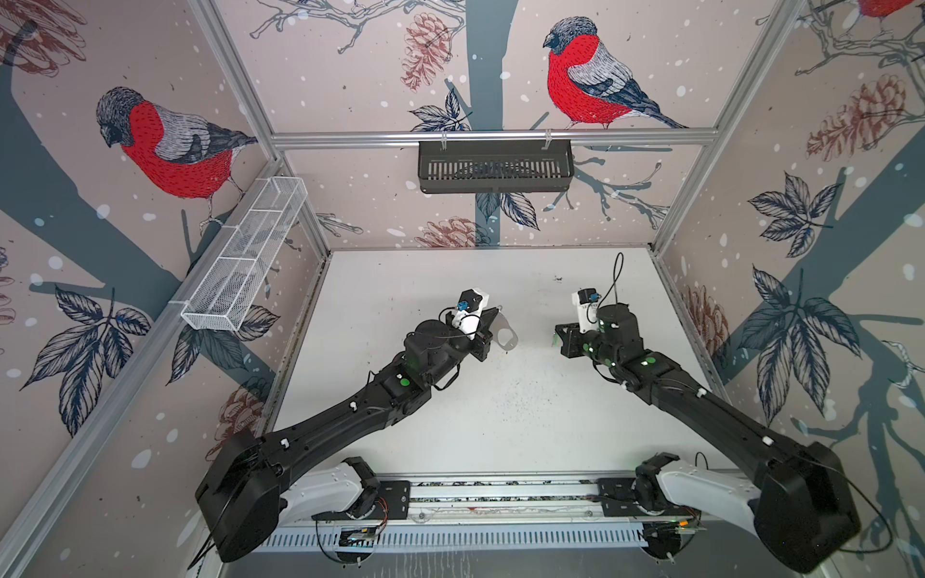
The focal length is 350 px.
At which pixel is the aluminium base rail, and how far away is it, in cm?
(456, 514), 73.6 cm
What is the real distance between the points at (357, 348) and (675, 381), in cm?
79.1
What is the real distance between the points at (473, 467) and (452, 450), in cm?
6.7
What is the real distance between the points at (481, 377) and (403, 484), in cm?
30.8
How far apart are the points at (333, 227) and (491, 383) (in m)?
0.77
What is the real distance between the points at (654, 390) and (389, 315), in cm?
76.3
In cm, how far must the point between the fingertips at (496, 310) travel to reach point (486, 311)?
3.7
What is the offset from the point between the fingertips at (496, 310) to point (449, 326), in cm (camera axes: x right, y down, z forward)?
-9.8, 3.0, -3.3
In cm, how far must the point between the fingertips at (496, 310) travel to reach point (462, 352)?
13.3
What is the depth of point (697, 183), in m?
1.05
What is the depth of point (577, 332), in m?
0.74
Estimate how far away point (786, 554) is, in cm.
41.4
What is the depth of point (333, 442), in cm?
48.5
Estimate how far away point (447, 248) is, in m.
1.30
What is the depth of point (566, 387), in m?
0.92
